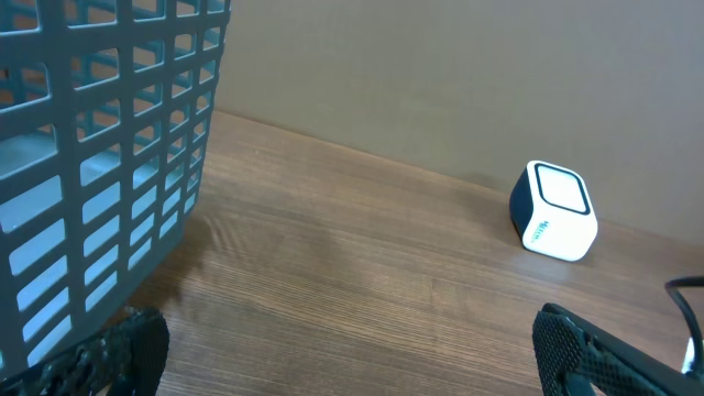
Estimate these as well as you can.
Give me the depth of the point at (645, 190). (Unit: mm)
597 millimetres

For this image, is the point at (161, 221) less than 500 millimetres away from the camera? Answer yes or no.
yes

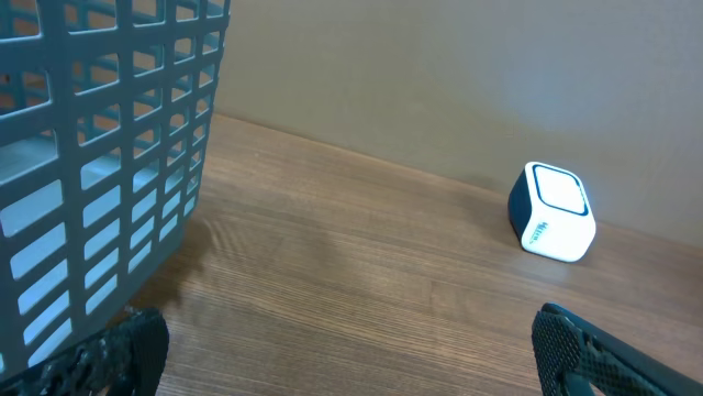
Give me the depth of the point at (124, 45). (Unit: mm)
157 millimetres

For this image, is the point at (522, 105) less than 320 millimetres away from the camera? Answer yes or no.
no

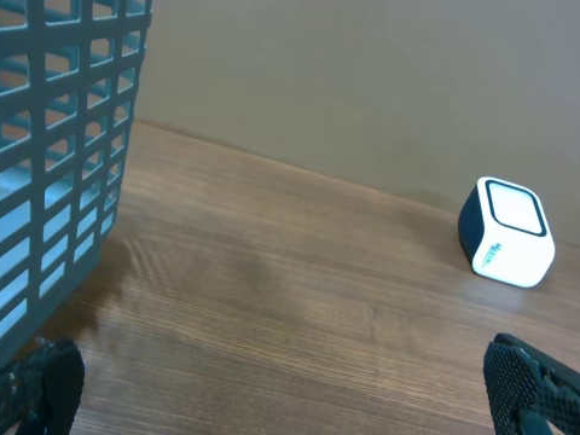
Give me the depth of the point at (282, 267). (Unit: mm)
400 millimetres

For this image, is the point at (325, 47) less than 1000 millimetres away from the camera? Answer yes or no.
yes

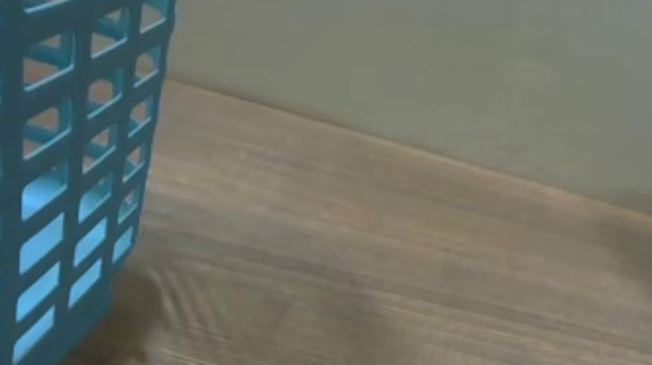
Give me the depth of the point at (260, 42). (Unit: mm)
623 millimetres

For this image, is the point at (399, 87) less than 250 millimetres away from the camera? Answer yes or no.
no

